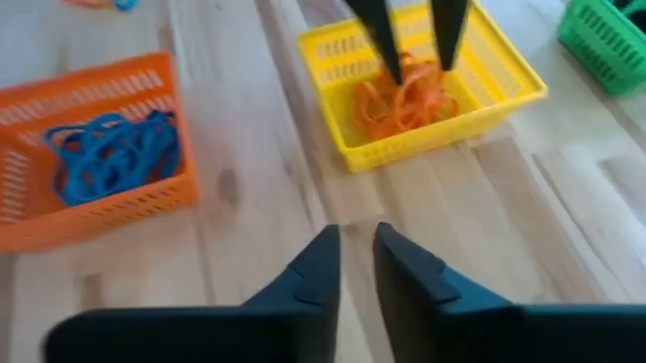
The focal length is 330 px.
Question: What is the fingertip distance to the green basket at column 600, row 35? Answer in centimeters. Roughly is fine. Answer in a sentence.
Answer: The gap is 31 cm.

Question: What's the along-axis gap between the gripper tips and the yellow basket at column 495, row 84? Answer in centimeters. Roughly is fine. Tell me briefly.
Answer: Estimated 17 cm.

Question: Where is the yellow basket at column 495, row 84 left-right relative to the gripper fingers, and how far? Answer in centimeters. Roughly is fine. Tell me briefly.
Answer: Looks like 12 cm to the right.

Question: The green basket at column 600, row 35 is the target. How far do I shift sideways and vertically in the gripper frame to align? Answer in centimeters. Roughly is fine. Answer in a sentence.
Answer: Aligning the claw with the green basket at column 600, row 35 in the tool frame takes 22 cm to the right and 8 cm up.

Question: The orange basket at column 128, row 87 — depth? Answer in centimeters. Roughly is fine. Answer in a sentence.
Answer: The orange basket at column 128, row 87 sits about 25 cm away.

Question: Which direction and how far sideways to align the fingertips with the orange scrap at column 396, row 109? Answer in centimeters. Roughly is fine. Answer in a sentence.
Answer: That's 4 cm to the right.

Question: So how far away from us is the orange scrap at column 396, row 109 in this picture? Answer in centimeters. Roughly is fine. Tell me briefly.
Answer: Roughly 25 cm.

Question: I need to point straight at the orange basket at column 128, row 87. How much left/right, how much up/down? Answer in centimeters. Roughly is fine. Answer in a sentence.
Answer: Correction is 16 cm to the left and 4 cm up.

